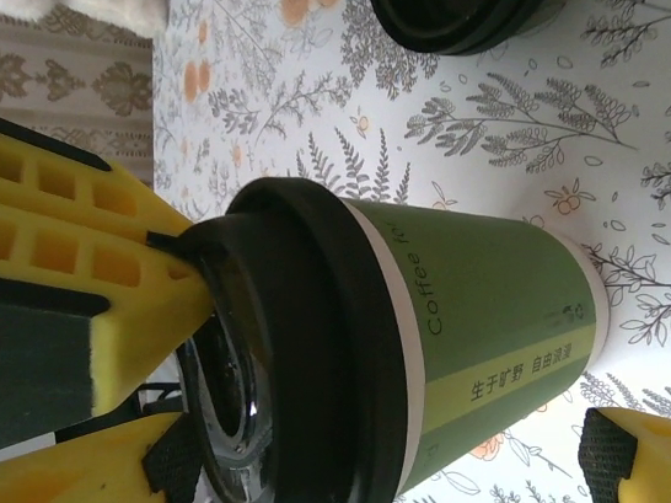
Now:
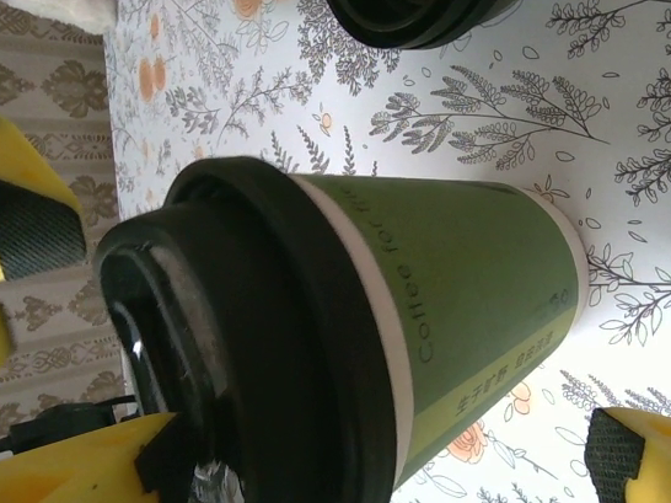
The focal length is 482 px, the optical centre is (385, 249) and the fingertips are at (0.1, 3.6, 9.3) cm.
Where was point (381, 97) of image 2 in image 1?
[418, 102]
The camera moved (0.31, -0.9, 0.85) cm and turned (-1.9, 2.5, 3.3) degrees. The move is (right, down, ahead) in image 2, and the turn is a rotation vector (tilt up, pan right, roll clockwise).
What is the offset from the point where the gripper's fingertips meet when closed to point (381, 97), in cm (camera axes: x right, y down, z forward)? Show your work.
Same point in image 1: (418, 102)
Lens distortion: small
Without the rotation = (418, 102) rotated by (1.9, -2.5, -3.3) degrees = (388, 84)
Shift in y = 84 − 97 = -13 px
Pixels from centre = 84 − 249 = -165 px
Depth = (focal length × move down − pixels from centre × move ahead) ÷ shift = (482 × (-0.9) − (-165) × 0.85) ÷ (-13) = (-433.8 − (-140.25)) ÷ (-13) = -293.55 ÷ (-13) = 22.6 cm
Right of the camera = (x − centre x) × depth ÷ focal length = (381 − 385) × 22.6 ÷ 482 = -0.2 cm
Down from the camera = (y − centre y) × depth ÷ focal length = (97 − 249) × 22.6 ÷ 482 = -7.1 cm
From the fingertips = (right, down, depth) − fingertips = (-0.2, -7.1, 22.6) − (0.1, 3.6, 9.3) = (-0.3, -10.7, 13.3) cm
Between the fingers? no
